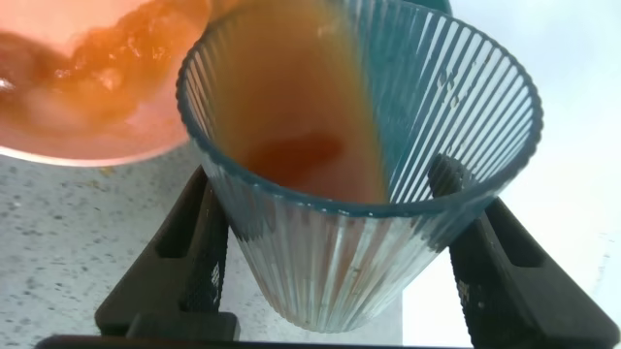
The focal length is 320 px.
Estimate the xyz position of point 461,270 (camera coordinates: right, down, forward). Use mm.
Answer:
(47, 29, 97)

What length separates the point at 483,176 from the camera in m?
0.094

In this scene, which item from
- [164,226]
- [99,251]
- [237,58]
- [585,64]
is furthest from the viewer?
[585,64]

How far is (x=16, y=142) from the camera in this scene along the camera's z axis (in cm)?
11.0

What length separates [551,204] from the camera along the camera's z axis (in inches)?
14.55

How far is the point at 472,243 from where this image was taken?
90mm

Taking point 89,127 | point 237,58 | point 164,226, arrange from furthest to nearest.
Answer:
point 89,127, point 237,58, point 164,226

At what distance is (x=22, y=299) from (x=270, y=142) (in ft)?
0.583

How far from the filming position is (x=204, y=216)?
91 mm

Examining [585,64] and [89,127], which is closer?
[89,127]

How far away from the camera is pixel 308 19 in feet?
0.382

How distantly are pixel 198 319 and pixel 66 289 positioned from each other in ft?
0.617

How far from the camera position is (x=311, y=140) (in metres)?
0.142

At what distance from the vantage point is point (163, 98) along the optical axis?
6.51 inches

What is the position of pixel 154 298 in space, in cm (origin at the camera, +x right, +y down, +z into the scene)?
(-3.4, 2.6, 6.9)

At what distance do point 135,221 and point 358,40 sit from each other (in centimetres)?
18.6

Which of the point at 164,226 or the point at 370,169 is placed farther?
the point at 370,169

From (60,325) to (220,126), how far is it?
0.629 feet

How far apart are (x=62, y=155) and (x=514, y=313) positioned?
0.497ft

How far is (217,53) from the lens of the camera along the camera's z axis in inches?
3.87

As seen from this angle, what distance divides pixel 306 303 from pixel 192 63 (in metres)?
0.078

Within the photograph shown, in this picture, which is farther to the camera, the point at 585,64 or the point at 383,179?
the point at 585,64

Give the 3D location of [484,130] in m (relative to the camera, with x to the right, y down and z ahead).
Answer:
(0.055, -0.015, 0.098)
